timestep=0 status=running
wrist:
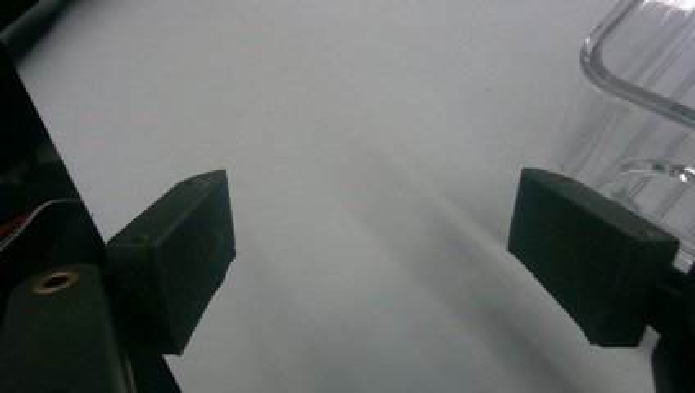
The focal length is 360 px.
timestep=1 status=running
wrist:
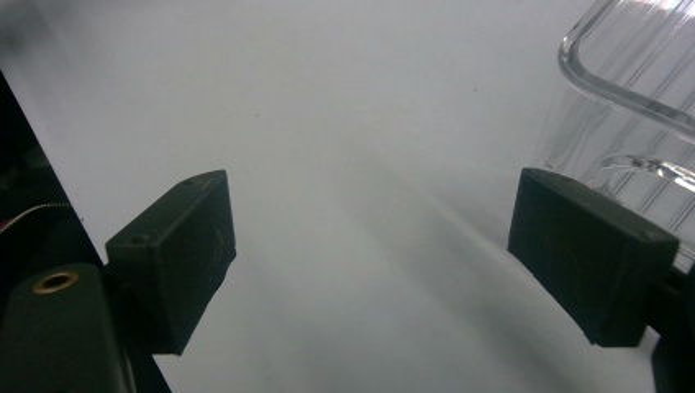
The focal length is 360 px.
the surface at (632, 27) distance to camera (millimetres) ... 149
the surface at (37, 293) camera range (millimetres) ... 65
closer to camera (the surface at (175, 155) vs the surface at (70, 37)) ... surface at (175, 155)
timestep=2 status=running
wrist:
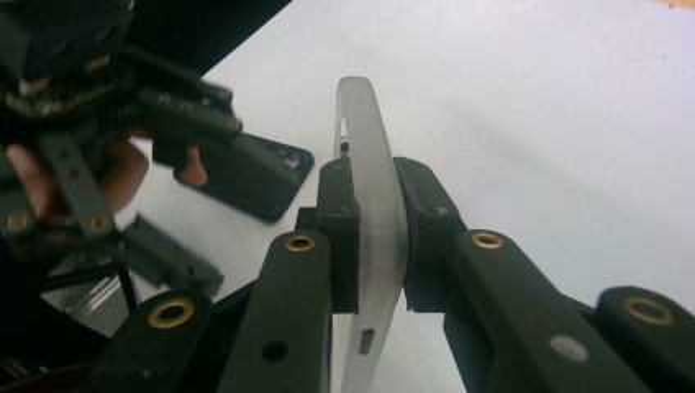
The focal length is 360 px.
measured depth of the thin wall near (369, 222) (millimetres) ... 86
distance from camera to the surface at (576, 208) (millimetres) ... 234
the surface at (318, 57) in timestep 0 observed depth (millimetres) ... 197
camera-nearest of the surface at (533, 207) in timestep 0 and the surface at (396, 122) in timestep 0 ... surface at (533, 207) in timestep 0
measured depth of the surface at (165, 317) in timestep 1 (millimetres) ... 72
